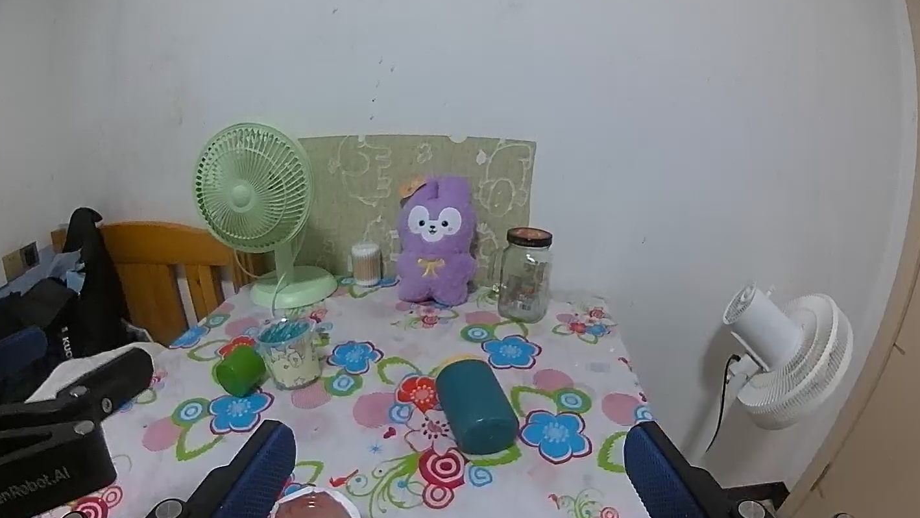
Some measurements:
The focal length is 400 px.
Q: Any idea how wide the teal cylinder seen at (473, 402) is? Measure in millimeters. No need to be exact.
A: 62 mm
Q: Quick check: width of the purple plush seen at (437, 218)? Measure in millimeters. No need to be exact.
A: 122 mm
Q: Calculate the distance from the purple plush seen at (437, 218) to the teal cylinder seen at (473, 402). Measure in millimeters. No need to be exact.
A: 378 mm
Q: How long is the purple plush seen at (437, 218) from one end to the other? Measure in millimeters. No need to be exact.
A: 221 mm
Q: Find the distance between the white fan seen at (802, 347) and the camera. Measure in millimeters. No need to be exact.
A: 526 mm
